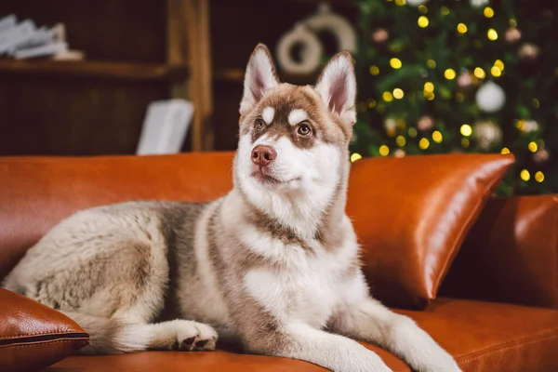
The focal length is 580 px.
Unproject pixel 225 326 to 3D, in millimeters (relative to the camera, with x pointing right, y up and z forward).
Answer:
(-159, -418, 1730)

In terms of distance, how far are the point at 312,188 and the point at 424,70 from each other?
2.38 m

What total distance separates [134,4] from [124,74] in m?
0.65

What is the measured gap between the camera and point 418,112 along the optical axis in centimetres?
383

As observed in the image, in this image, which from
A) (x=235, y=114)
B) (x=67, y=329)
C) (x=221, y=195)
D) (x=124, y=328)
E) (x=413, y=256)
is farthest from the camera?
(x=235, y=114)

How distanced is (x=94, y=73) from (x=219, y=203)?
1.96 metres

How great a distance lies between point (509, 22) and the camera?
12.2 feet

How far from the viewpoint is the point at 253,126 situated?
1.76 m

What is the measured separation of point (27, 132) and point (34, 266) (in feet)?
6.86

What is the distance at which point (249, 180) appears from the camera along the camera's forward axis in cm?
169

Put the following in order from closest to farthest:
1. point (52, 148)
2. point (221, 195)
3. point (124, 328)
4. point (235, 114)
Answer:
point (124, 328), point (221, 195), point (52, 148), point (235, 114)

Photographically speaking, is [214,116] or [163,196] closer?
[163,196]

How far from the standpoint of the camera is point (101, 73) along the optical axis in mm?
3551

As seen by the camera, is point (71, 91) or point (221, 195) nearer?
point (221, 195)

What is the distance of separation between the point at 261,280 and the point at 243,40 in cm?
317

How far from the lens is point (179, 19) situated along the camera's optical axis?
3.82 meters

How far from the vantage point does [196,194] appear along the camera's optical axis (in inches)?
89.8

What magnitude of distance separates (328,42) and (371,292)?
120 inches

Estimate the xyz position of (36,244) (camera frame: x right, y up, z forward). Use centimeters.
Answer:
(-78, -19, 188)

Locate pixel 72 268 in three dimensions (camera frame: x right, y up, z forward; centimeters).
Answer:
(-62, -25, 174)

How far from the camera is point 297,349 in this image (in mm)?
1498

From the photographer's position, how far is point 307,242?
168 cm
